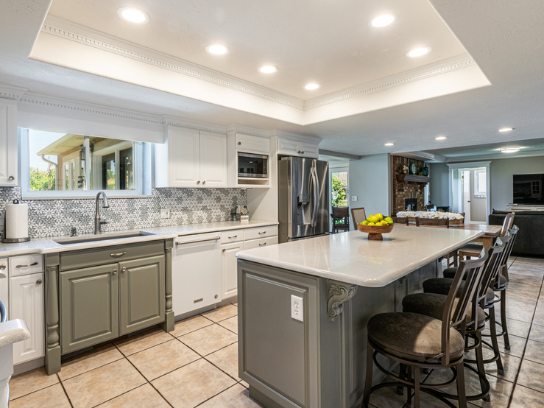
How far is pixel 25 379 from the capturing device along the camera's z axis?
7.39 feet

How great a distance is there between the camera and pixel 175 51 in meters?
2.56

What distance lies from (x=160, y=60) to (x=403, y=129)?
3372mm

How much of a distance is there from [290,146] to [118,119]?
2269 millimetres

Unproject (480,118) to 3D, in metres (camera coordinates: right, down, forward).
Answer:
(2.49, -1.03, 3.99)

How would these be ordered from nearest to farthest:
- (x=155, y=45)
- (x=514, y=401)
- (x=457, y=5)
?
(x=457, y=5), (x=514, y=401), (x=155, y=45)

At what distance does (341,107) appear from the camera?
372cm

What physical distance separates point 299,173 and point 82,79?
2.87 meters

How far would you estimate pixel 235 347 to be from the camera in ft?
8.99

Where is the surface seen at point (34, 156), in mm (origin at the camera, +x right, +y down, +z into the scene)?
(-2205, -442, 2881)

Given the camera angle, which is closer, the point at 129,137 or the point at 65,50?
the point at 65,50

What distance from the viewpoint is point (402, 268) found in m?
1.63

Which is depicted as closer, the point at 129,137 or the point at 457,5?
the point at 457,5

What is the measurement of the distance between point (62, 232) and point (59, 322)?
924 millimetres

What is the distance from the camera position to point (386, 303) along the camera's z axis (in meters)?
2.25

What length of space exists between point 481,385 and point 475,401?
0.35 ft

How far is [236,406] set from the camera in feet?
6.53

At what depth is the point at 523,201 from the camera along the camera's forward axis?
963 centimetres

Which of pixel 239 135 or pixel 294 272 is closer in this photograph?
pixel 294 272

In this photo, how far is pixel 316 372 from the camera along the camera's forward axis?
167 cm

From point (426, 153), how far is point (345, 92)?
6.15m

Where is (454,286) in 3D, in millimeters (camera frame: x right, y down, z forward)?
(804, 365, 1482)

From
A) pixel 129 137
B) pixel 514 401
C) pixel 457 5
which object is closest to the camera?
pixel 457 5
